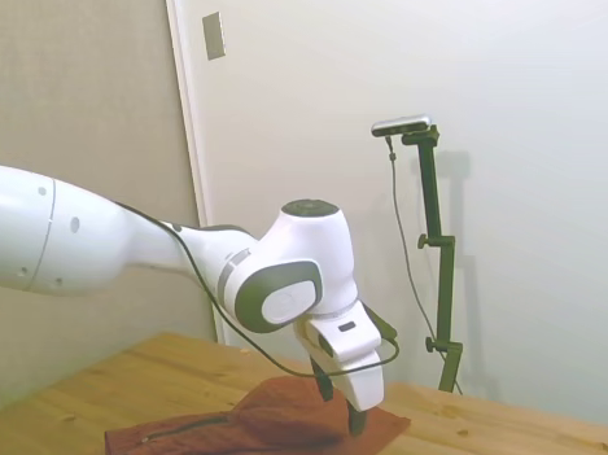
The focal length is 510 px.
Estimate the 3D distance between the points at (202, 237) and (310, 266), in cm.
15.1
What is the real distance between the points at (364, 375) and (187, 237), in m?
0.275
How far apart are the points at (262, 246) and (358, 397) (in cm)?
22.1
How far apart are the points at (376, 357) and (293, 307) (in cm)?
13.0
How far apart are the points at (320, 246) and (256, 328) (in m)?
0.120
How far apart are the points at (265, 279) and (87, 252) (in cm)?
19.9
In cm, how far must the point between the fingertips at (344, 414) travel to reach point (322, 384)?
5.4
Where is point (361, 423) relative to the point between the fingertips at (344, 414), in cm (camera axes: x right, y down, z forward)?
1.2, -0.3, -5.8
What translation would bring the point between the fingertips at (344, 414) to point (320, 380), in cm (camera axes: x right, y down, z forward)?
-3.3, -4.7, 1.7
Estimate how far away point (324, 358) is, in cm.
70.1
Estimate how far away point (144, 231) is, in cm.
58.0
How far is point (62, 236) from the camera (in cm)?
42.9
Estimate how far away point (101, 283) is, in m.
0.470
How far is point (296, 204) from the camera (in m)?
0.611
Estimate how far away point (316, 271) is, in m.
0.581
